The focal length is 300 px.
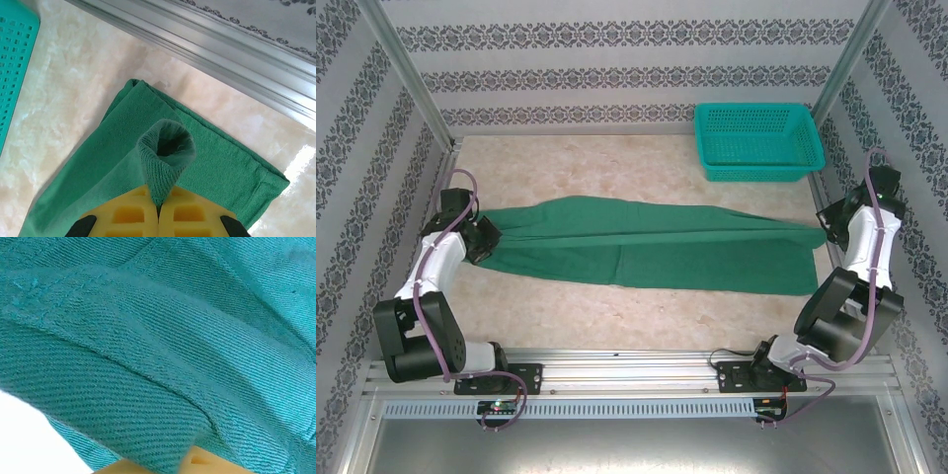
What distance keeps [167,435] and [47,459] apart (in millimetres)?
121

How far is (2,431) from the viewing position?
0.534 ft

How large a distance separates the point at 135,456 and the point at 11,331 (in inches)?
1.85

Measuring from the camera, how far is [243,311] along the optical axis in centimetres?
17.9

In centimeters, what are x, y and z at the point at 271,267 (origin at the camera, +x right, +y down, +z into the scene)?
(6.9, -5.3, 17.9)

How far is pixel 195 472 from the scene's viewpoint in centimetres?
7.2

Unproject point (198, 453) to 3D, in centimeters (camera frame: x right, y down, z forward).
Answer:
(1.1, 2.7, 8.3)

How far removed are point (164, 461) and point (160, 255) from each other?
12.1 cm

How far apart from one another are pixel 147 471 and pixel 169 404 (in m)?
0.02

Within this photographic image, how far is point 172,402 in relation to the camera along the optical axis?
8.3cm

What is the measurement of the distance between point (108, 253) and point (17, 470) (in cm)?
12.6

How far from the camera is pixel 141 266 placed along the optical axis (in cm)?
15.9

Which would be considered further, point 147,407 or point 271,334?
point 271,334

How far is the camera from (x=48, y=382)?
2.99 inches

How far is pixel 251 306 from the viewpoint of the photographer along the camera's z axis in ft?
0.60

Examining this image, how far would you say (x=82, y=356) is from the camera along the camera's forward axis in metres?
0.08

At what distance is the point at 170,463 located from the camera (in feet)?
0.25

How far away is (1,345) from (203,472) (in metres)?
0.06

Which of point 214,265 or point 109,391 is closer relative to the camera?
point 109,391

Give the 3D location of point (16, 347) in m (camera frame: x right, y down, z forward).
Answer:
(-0.037, -0.002, 0.080)

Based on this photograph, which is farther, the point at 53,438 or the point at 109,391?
the point at 53,438
